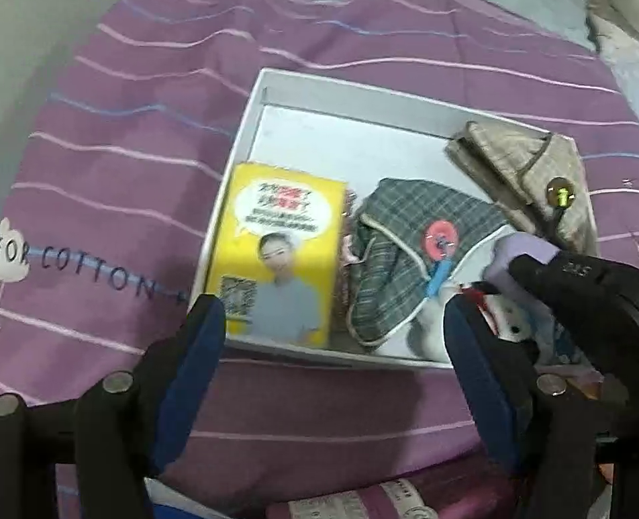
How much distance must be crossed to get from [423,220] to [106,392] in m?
0.201

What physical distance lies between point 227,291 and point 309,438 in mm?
93

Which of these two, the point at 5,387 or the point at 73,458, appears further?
the point at 5,387

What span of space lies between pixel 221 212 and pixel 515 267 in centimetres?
18.0

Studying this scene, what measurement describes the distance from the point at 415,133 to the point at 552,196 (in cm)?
12.2

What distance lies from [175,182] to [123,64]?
13.5cm

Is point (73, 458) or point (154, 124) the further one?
point (154, 124)

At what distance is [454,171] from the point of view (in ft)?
1.013

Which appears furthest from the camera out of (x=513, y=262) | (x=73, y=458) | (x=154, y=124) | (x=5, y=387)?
(x=154, y=124)

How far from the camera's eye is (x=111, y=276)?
0.218m

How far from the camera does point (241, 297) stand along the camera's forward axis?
0.726 ft

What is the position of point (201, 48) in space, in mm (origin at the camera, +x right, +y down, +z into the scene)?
(-100, -170, 298)

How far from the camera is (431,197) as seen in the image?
0.246 m

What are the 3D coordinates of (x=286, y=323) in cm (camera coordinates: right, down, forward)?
(-1.8, 3.4, 22.0)

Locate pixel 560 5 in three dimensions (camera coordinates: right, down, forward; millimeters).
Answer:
(408, -411, 510)

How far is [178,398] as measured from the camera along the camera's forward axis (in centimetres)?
8.4

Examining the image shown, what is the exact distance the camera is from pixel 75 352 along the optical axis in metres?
0.199

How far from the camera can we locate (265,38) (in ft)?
1.028

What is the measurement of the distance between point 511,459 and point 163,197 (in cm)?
24.0

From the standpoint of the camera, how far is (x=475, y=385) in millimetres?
92

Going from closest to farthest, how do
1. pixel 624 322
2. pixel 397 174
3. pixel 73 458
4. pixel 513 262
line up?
pixel 73 458 < pixel 624 322 < pixel 513 262 < pixel 397 174

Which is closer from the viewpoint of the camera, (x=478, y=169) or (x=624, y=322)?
(x=624, y=322)

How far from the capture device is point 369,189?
0.970 feet
